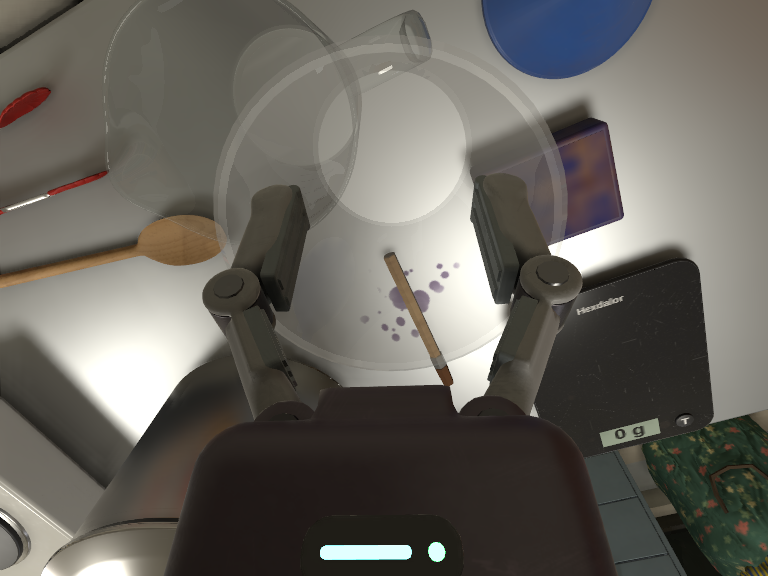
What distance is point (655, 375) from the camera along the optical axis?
420mm

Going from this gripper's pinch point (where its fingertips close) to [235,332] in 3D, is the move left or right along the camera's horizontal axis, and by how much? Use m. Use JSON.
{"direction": "left", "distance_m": 0.033}

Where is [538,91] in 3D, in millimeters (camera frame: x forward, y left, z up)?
(318, -116, 148)

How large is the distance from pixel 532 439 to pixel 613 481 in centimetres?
186.6

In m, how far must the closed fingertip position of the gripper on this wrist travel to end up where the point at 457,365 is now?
0.351

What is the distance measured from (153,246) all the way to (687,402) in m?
0.548

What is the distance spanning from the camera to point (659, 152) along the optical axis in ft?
1.102

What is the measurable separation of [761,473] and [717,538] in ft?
0.837

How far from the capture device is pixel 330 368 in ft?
1.486

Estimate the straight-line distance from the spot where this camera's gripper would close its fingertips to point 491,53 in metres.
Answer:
0.253

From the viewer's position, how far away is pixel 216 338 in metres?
0.439

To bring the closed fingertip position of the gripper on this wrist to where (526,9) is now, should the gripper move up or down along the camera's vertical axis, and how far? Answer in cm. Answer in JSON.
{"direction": "up", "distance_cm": 15.6}

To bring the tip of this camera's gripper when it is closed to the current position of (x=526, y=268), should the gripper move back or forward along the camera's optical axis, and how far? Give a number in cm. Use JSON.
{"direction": "back", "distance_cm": 2.6}

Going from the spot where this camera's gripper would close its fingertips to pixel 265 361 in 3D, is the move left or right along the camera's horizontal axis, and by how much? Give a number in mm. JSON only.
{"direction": "left", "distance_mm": 25}

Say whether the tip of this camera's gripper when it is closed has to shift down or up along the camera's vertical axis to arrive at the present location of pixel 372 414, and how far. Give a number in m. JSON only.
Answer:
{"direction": "down", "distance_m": 0.039}

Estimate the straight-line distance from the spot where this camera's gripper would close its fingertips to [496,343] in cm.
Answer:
34.0

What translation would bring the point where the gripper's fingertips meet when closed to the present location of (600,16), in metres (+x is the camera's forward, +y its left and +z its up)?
(0.132, -0.127, 0.141)

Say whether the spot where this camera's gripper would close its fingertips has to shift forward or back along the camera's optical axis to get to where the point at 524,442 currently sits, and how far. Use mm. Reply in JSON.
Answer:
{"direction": "back", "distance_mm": 61}

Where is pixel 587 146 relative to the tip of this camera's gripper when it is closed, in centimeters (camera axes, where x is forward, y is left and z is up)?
(18.8, -14.7, 8.3)

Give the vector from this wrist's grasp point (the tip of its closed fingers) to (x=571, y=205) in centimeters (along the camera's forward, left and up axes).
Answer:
(20.9, -14.4, 4.4)
